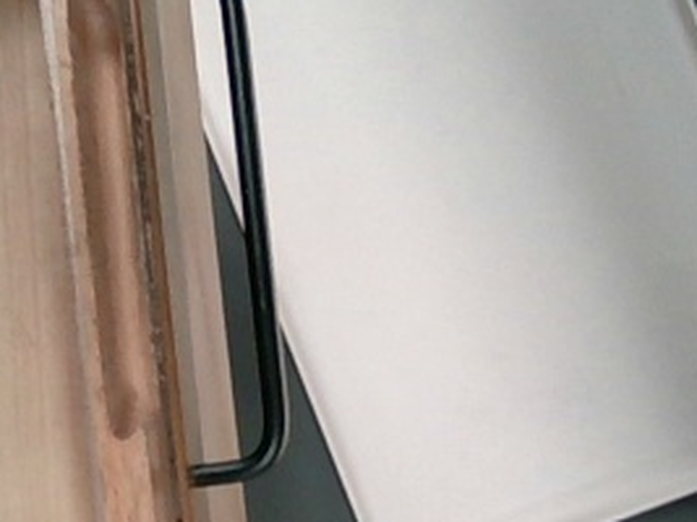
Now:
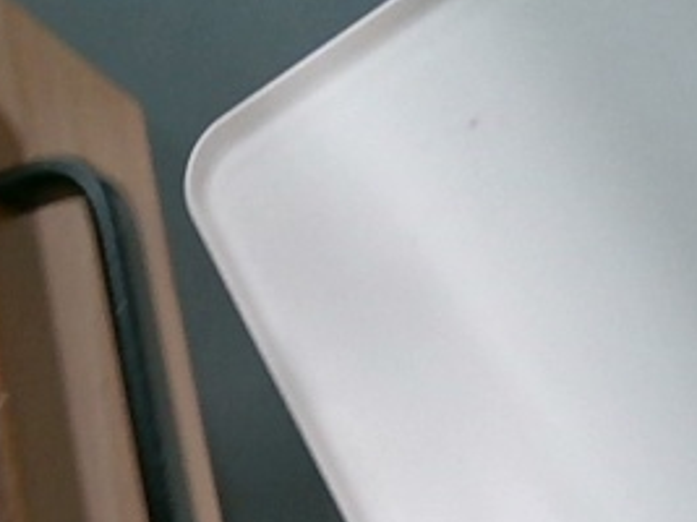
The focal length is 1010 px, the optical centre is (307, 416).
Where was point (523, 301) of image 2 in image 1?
[435, 144]
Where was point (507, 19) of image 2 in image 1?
out of view
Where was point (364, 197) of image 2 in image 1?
[315, 36]
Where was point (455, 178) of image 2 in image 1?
[393, 33]
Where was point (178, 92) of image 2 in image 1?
out of view
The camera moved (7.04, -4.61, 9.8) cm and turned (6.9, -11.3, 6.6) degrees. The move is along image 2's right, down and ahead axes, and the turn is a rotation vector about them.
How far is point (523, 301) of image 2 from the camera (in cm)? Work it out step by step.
Same point in image 1: (435, 144)
Lens distortion: small
Corrected for the turn = (435, 144) rotated by (-6.9, 11.3, -6.6) degrees = (613, 238)
Parallax in x = 613 − 523 = 90 px
Pixels from centre = 613 − 307 = 306 px
Depth = (focal length × move right − pixels from centre × move ahead) ÷ parallax = (1010 × 7.04 − 306 × 9.8) ÷ 90 = (7110.4 − 2998.8) ÷ 90 = 4111.6 ÷ 90 = 45.7 cm
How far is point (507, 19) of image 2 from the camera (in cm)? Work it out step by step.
Same point in image 1: out of view, so can't triangulate
Estimated depth ≈ 46.6 cm
